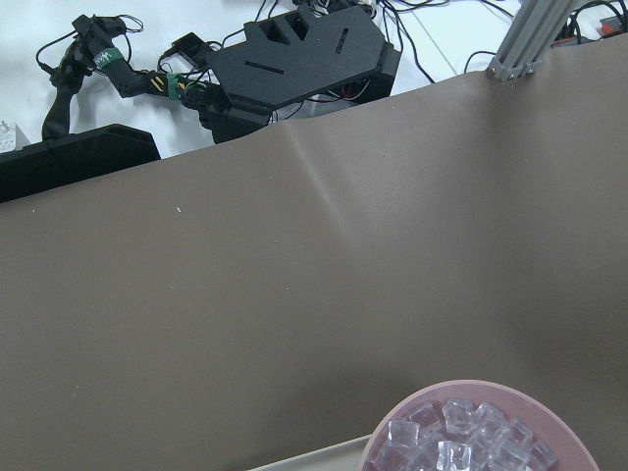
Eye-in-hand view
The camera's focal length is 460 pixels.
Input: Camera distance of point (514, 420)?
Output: approximately 15.2 inches
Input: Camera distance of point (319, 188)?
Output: approximately 21.8 inches
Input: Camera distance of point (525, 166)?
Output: approximately 23.2 inches
